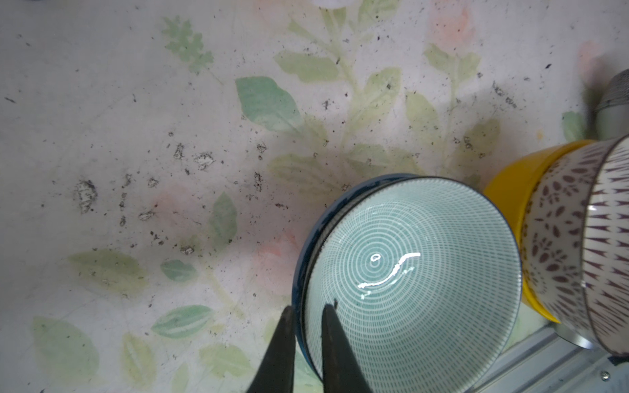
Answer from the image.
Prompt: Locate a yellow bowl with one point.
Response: <510, 192>

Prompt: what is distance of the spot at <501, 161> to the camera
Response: Around 205 mm.

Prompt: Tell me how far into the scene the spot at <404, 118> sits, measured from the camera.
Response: The spot at <404, 118> sits about 179 mm away.

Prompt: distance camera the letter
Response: I can't tell, because I don't see any letter.

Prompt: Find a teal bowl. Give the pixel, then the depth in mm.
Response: <411, 286>, 152 mm

